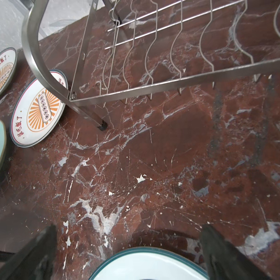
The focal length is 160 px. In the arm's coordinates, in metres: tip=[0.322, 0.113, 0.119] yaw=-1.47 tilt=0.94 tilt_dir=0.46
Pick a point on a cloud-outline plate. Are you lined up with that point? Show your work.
Cloud-outline plate: pixel (148, 263)
Where the gripper would land, going straight down: (168, 221)
Error right in the picture ≈ -0.022 m
Error up in the picture ≈ -0.039 m
Picture right, in the arm's axes = (cos(yaw), sin(yaw)) = (cos(-1.47), sin(-1.47)) = (0.101, -0.995)
Picture up, in the arm's axes = (-sin(yaw), cos(yaw)) = (0.995, 0.101)
Move = error right × picture right + error up × picture up = -0.022 × (0.101, -0.995) + (-0.039) × (0.995, 0.101) = (-0.041, 0.018) m
New position = tip + move = (0.322, 0.113) + (-0.041, 0.018) = (0.281, 0.131) m
Distance to move = √((-0.041)² + 0.018²) = 0.045 m
Lined up (within 0.02 m)? 0.045 ≥ 0.02, so no
